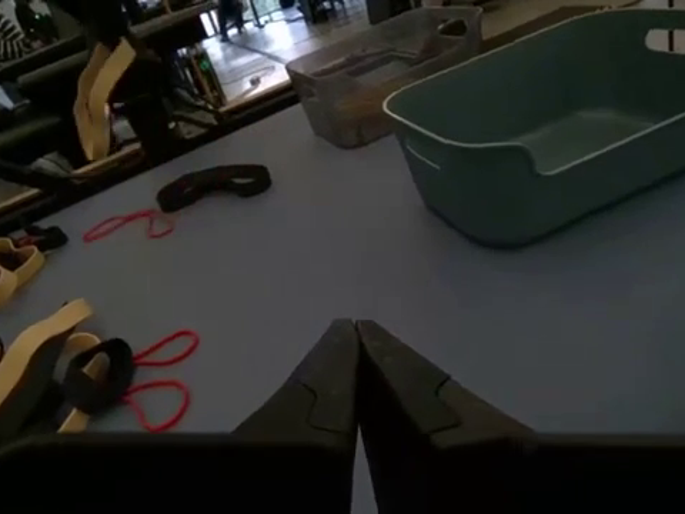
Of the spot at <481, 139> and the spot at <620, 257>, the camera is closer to the spot at <620, 257>.
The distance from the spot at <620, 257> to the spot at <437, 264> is 10 cm.
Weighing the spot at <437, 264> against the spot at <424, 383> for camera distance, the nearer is the spot at <424, 383>.
